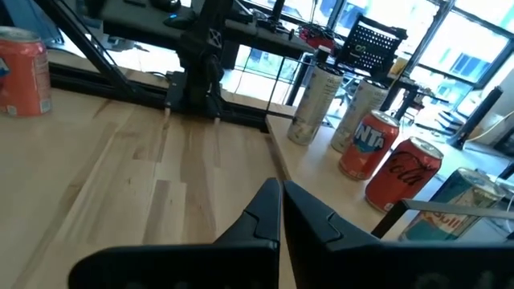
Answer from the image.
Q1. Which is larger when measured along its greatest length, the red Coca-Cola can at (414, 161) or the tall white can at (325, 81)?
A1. Taking the red Coca-Cola can at (414, 161) and the tall white can at (325, 81) at their real sizes, the bigger is the tall white can.

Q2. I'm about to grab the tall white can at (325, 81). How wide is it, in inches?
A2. For the tall white can at (325, 81), the width is 2.1 in.

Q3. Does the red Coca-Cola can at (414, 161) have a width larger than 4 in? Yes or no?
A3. no

